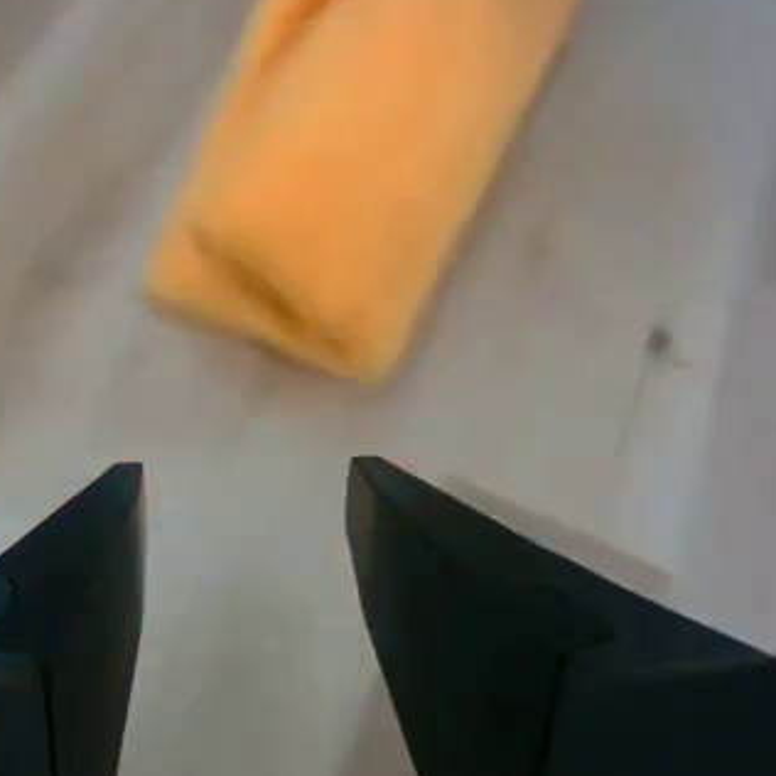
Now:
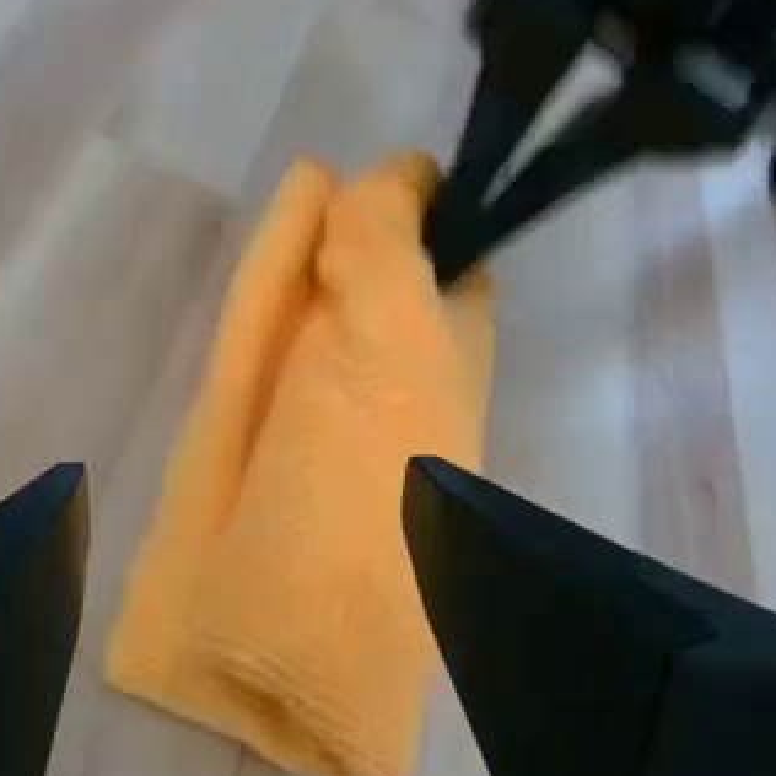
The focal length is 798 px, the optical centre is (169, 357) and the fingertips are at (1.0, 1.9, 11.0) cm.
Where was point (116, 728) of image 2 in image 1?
[158, 345]
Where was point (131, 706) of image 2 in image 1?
[168, 325]
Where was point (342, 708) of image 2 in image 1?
[344, 300]
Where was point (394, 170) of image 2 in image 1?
out of view
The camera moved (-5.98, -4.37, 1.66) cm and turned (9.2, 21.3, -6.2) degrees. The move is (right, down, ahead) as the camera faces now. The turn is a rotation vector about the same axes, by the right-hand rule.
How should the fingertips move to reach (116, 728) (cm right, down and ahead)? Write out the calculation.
In image 1: (158, 345)
Lens distortion: small
With the camera's turn undone = (158, 345) rotated by (-9.2, -21.3, 6.2) degrees = (-163, 461)
Parallax in x = -163 - 116 = -279 px
Pixels from centre = -163 - 169 = -332 px
Depth = (focal length · move right - pixels from centre · move ahead) / parallax = (798 · (-5.98) - (-332) · 1.66) / (-279) = (-4772.04 - (-551.12)) / (-279) = -4220.92 / (-279) = 15.1 cm
Right of the camera = (x - centre x) · depth / focal length = (116 - 169) · 15.1 / 798 = -1.0 cm
Down from the camera = (y - centre y) · depth / focal length = (728 - 357) · 15.1 / 798 = 7.0 cm
From the fingertips = (right, down, depth) - fingertips = (-1.0, 7.0, 15.1) - (1.0, 1.9, 11.0) = (-2.0, 5.1, 4.1) cm
Between the fingers? no
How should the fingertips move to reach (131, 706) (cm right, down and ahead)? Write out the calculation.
In image 1: (168, 325)
Lens distortion: small
With the camera's turn undone = (168, 325) rotated by (-9.2, -21.3, 6.2) degrees = (-148, 440)
Parallax in x = -148 - 131 = -279 px
Pixels from centre = -148 - 169 = -317 px
Depth = (focal length · move right - pixels from centre · move ahead) / parallax = (798 · (-5.98) - (-317) · 1.66) / (-279) = (-4772.04 - (-526.22)) / (-279) = -4245.82 / (-279) = 15.2 cm
Right of the camera = (x - centre x) · depth / focal length = (131 - 169) · 15.2 / 798 = -0.7 cm
Down from the camera = (y - centre y) · depth / focal length = (706 - 357) · 15.2 / 798 = 6.6 cm
From the fingertips = (right, down, depth) - fingertips = (-0.7, 6.6, 15.2) - (1.0, 1.9, 11.0) = (-1.7, 4.7, 4.2) cm
Between the fingers? no
